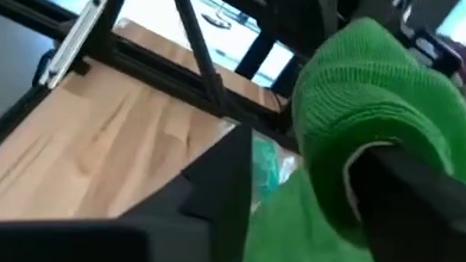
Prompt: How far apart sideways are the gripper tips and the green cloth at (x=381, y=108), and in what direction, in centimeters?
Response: 1.7 centimeters right to line up with the green cloth at (x=381, y=108).

